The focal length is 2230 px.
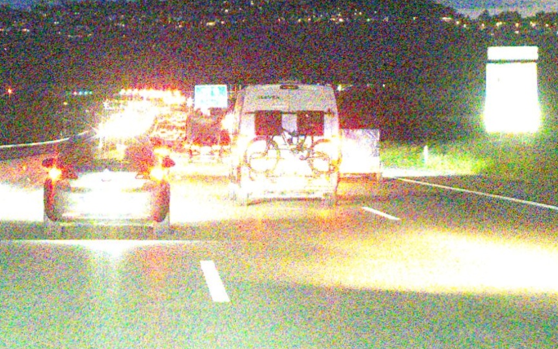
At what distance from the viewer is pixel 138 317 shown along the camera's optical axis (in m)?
18.5

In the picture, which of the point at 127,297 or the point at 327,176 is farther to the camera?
the point at 327,176

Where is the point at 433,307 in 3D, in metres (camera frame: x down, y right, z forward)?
(1.16, 1.36, 19.72)

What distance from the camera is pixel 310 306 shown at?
1988 cm

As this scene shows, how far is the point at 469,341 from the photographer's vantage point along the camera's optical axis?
16.7 m

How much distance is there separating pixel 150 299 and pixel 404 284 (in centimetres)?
346

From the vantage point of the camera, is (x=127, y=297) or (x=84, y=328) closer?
(x=84, y=328)

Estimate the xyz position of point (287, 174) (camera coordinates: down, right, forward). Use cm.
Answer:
(-1, 16, 4245)

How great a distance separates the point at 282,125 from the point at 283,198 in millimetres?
1638

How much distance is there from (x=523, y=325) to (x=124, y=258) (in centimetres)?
952

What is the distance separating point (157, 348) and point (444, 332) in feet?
8.79

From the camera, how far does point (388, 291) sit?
21603 millimetres

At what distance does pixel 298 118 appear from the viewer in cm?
4312

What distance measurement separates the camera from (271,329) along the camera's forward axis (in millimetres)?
17487

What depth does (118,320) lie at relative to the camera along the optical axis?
18216 millimetres

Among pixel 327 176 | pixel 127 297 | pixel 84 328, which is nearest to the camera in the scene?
pixel 84 328

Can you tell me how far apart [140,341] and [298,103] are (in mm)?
26857

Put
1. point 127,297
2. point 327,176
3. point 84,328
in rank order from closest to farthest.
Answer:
1. point 84,328
2. point 127,297
3. point 327,176

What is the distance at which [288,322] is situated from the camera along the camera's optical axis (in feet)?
59.8

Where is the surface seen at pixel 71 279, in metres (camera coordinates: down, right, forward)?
(1.08, -2.15, 23.07)

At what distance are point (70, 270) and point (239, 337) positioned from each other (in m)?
7.74

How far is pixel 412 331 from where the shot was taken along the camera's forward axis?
1748 cm
